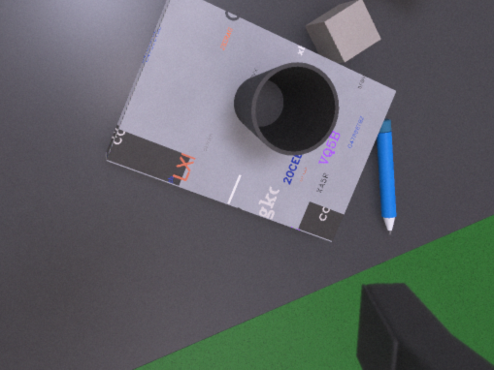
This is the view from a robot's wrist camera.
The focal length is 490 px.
Prompt: How much reach is still needed along the approach axis to get level with the cup near (288, 107) in centimeters?
Response: ~31.2 cm

Prompt: How far ahead of the fingertips, in the direction they point, is the book near (209, 135) in centimeters?
Response: ~30.7 cm

Prompt: Robot: what's my move to the block near (344, 31) in my own frame, on all axes in centimeters?
Response: 13.3 cm right, 3.5 cm up, 33.9 cm forward

Prompt: Tell me how much farther the gripper must advance to line up with the marker near (386, 174). Use centimeters.
Response: ~35.7 cm

Prompt: Operator question: is the marker near (386, 174) to the gripper's left in this view?
Response: no

